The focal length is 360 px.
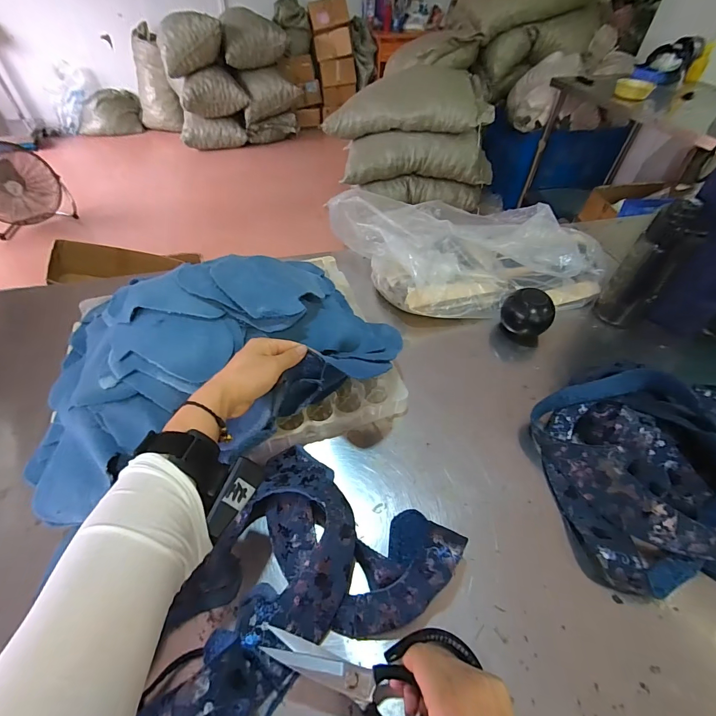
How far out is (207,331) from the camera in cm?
41.6

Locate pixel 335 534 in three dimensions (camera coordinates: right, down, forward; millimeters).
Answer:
(-23, 177, 359)

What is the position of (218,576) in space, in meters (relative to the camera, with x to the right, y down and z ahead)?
(-0.141, 0.221, 0.363)

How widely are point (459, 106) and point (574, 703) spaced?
2577mm

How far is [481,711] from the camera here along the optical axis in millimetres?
270

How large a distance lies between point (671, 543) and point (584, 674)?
164mm

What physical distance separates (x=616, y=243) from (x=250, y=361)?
0.984 meters

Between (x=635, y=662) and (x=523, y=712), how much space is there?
12.1 cm

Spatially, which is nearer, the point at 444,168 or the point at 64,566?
the point at 64,566

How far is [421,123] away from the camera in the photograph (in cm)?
219.6

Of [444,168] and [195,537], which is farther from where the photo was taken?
[444,168]

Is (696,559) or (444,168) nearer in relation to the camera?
(696,559)

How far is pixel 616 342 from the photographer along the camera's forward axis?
0.641 meters

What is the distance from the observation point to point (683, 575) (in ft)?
1.212

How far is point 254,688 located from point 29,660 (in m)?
0.207

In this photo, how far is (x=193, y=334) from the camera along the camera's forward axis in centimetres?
41.0

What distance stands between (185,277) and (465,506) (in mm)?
441

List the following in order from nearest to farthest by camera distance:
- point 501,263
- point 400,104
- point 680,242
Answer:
point 680,242 < point 501,263 < point 400,104

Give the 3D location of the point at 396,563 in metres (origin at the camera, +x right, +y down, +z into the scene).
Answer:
(0.038, 0.202, 0.353)

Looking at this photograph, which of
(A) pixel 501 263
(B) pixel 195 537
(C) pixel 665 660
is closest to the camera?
(B) pixel 195 537

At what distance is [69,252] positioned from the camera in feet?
5.455

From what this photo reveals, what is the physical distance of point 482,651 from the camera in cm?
33.2

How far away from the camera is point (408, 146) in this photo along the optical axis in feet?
7.519
